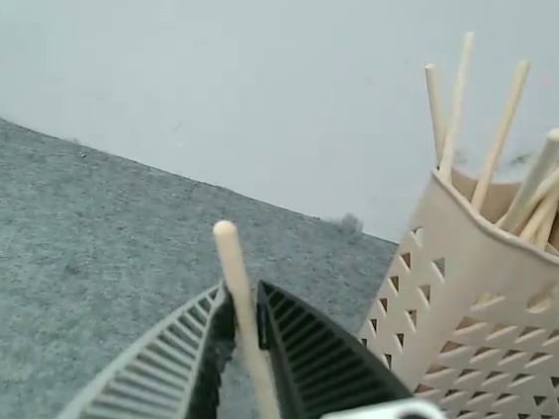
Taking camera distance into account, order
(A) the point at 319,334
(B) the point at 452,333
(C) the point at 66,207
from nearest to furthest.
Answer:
1. (A) the point at 319,334
2. (B) the point at 452,333
3. (C) the point at 66,207

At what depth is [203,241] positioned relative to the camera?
14.77 inches

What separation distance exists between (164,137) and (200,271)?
0.203m

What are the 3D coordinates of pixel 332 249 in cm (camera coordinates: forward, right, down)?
(42.0, 5.1, 3.8)

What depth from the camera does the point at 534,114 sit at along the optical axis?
1.371 feet

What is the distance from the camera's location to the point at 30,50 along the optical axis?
18.23 inches

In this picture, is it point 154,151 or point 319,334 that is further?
point 154,151

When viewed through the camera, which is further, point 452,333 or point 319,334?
point 452,333

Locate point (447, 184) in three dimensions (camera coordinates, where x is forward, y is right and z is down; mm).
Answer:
(215, 81, -12)

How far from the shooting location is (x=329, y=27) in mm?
410

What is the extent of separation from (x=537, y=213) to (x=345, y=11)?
0.839 ft

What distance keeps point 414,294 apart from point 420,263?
0.65 inches

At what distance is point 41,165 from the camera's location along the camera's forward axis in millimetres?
414

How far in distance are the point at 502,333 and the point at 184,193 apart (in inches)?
12.16

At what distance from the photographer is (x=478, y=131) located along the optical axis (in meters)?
0.434

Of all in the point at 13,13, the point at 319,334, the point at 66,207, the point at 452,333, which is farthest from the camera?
the point at 13,13

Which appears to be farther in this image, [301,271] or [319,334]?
[301,271]

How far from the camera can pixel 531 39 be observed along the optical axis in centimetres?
38.8

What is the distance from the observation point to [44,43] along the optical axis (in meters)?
0.457

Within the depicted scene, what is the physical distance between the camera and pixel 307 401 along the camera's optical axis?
84mm

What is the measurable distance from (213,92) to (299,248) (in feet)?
0.604

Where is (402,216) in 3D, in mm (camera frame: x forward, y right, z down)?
(490, 135, 8)

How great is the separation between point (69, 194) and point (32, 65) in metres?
0.179
